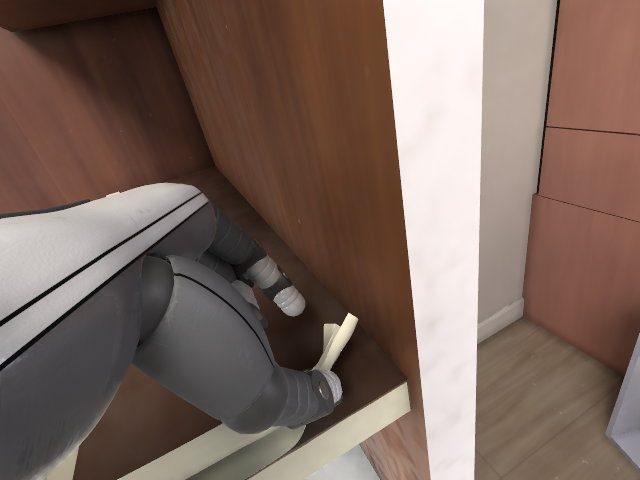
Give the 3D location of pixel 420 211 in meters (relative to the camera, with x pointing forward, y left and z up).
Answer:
(0.122, -0.036, 0.010)

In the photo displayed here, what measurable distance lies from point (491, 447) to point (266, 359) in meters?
1.256

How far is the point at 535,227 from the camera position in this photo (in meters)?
1.234

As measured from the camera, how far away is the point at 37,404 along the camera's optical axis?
0.164ft

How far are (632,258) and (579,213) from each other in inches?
7.30

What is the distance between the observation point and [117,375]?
2.58 inches

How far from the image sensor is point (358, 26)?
10.2 cm

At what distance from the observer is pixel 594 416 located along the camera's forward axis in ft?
3.482

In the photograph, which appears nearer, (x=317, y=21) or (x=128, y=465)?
(x=317, y=21)

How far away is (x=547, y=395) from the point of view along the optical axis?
114.7cm

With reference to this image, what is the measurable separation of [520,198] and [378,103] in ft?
4.176

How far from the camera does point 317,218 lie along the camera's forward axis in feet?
0.693

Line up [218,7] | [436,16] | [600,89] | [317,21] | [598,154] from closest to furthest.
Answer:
1. [436,16]
2. [317,21]
3. [218,7]
4. [600,89]
5. [598,154]

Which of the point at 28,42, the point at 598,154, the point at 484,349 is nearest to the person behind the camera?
the point at 28,42

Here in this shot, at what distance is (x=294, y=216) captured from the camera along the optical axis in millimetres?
262

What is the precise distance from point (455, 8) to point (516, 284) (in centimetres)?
150.2

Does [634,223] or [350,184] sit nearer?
[350,184]

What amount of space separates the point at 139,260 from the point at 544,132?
132.3 centimetres

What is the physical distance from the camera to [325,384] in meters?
0.135

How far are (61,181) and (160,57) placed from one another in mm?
276

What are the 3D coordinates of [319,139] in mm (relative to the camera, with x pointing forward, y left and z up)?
(161, 0, 48)

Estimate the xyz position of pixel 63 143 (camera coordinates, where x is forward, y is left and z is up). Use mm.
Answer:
(570, 434, 163)

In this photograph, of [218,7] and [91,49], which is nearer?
[218,7]
